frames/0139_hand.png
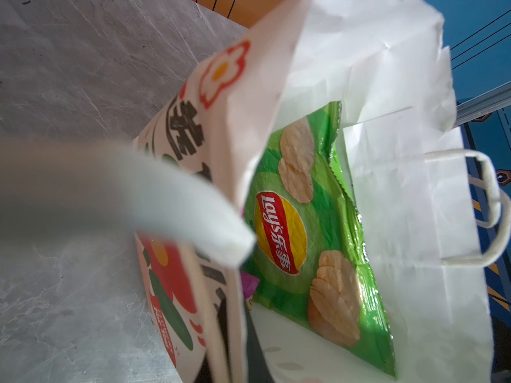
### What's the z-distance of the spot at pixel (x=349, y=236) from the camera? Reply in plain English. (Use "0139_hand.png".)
Its depth is about 170 mm.

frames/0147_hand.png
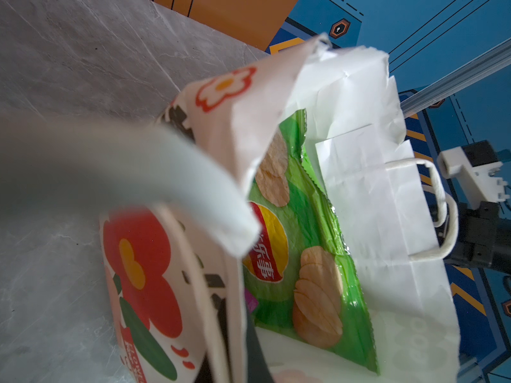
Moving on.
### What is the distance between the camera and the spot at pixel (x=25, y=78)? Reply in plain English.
Somewhere near 256 mm.

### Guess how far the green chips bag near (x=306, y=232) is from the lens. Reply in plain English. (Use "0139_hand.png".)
About 189 mm from the camera.

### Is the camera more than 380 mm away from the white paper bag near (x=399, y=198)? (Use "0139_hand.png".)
no

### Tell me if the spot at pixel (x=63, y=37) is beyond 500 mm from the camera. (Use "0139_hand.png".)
no

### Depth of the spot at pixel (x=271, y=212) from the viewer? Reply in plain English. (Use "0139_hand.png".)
The spot at pixel (x=271, y=212) sits about 209 mm away.

